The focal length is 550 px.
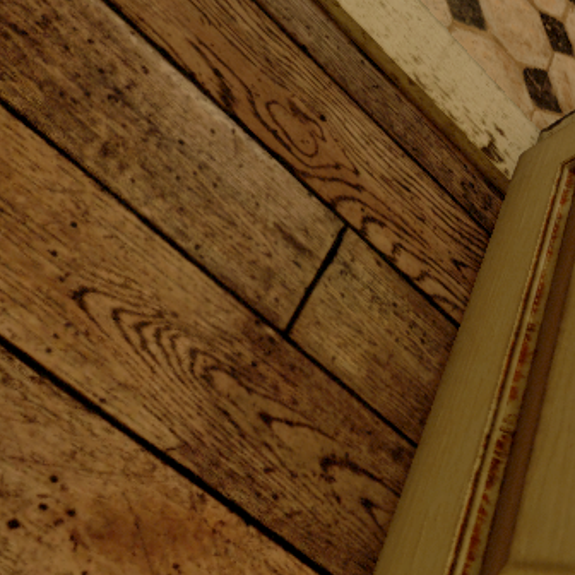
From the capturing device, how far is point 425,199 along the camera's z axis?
1049 mm

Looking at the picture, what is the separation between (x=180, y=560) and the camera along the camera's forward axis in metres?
0.58

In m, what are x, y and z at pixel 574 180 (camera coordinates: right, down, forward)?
(0.50, -0.18, 1.03)

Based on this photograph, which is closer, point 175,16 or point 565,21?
point 175,16

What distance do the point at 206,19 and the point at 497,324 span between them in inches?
25.9

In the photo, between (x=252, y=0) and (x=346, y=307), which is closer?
(x=346, y=307)

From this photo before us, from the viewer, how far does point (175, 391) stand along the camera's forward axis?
0.65 meters

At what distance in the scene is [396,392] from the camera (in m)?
0.85

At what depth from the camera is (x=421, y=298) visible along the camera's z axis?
3.12ft

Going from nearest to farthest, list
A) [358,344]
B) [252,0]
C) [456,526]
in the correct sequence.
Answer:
[456,526], [358,344], [252,0]

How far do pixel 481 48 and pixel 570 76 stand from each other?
369 millimetres

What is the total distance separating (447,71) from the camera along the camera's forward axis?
118cm

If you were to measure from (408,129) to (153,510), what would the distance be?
838 millimetres

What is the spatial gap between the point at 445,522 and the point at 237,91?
685mm

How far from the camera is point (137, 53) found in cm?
80

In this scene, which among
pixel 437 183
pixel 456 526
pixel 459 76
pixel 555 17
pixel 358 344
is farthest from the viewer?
pixel 555 17

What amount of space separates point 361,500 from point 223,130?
57cm

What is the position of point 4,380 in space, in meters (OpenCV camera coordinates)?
(-0.30, 0.10, 0.55)

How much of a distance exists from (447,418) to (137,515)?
45 centimetres

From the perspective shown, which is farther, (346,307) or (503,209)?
(503,209)

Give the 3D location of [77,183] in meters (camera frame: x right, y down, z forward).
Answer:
(-0.26, -0.13, 0.68)

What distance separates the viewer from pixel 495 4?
1474 mm

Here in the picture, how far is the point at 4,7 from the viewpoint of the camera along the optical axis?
707mm
